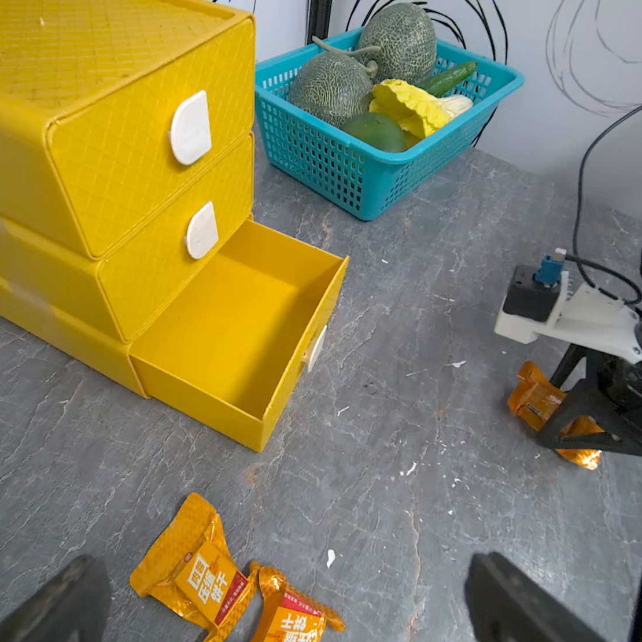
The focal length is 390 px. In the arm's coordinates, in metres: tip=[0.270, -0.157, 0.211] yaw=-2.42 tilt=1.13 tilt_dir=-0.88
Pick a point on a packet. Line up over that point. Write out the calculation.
Packet: at (187, 574)
Going straight down, the gripper lands at: (266, 631)
Gap right in the picture ≈ -0.053 m
Gap up in the picture ≈ 0.029 m
Picture right, in the arm's axes = (cos(yaw), sin(yaw)) = (cos(-2.42), sin(-2.42)) = (-0.751, -0.661)
Picture up, in the arm's axes = (-sin(yaw), cos(yaw)) = (0.661, -0.751)
Move = gap right × picture right + gap up × picture up = -0.053 × (-0.751, -0.661) + 0.029 × (0.661, -0.751) = (0.059, 0.013) m
Goal = tip + move = (0.270, -0.157) + (0.059, 0.013) = (0.329, -0.144) m
Length of the move = √(0.059² + 0.013²) = 0.060 m
Lined up before moving (within 0.02 m)? 0.060 ≥ 0.02, so no
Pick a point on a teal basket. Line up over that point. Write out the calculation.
Teal basket: at (364, 176)
Going straight down, the gripper lands at: (266, 631)
Gap right in the picture ≈ 0.103 m
Gap up in the picture ≈ 0.405 m
Picture right, in the arm's axes = (cos(yaw), sin(yaw)) = (cos(-2.42), sin(-2.42)) = (-0.751, -0.661)
Picture up, in the arm's axes = (-sin(yaw), cos(yaw)) = (0.661, -0.751)
Move = gap right × picture right + gap up × picture up = 0.103 × (-0.751, -0.661) + 0.405 × (0.661, -0.751) = (0.190, -0.372) m
Goal = tip + move = (0.270, -0.157) + (0.190, -0.372) = (0.460, -0.529) m
Length of the move = √(0.190² + (-0.372)²) = 0.418 m
Lined up before moving (within 0.02 m)? 0.418 ≥ 0.02, so no
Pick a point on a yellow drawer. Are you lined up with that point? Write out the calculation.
Yellow drawer: at (21, 99)
Going straight down, the gripper lands at: (266, 631)
Gap right in the picture ≈ -0.123 m
Gap up in the picture ≈ 0.178 m
Picture right, in the arm's axes = (cos(yaw), sin(yaw)) = (cos(-2.42), sin(-2.42)) = (-0.751, -0.661)
Picture up, in the arm's axes = (-sin(yaw), cos(yaw)) = (0.661, -0.751)
Move = gap right × picture right + gap up × picture up = -0.123 × (-0.751, -0.661) + 0.178 × (0.661, -0.751) = (0.210, -0.052) m
Goal = tip + move = (0.270, -0.157) + (0.210, -0.052) = (0.480, -0.209) m
Length of the move = √(0.210² + (-0.052)²) = 0.216 m
Lined up (within 0.02 m)? 0.216 ≥ 0.02, so no
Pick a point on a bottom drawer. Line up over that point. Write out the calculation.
Bottom drawer: at (221, 357)
Going straight down, the gripper lands at: (266, 631)
Gap right in the picture ≈ -0.047 m
Gap up in the picture ≈ 0.205 m
Picture right, in the arm's axes = (cos(yaw), sin(yaw)) = (cos(-2.42), sin(-2.42)) = (-0.751, -0.661)
Picture up, in the arm's axes = (-sin(yaw), cos(yaw)) = (0.661, -0.751)
Move = gap right × picture right + gap up × picture up = -0.047 × (-0.751, -0.661) + 0.205 × (0.661, -0.751) = (0.171, -0.123) m
Goal = tip + move = (0.270, -0.157) + (0.171, -0.123) = (0.441, -0.280) m
Length of the move = √(0.171² + (-0.123)²) = 0.211 m
Lined up before moving (within 0.02 m)? 0.211 ≥ 0.02, so no
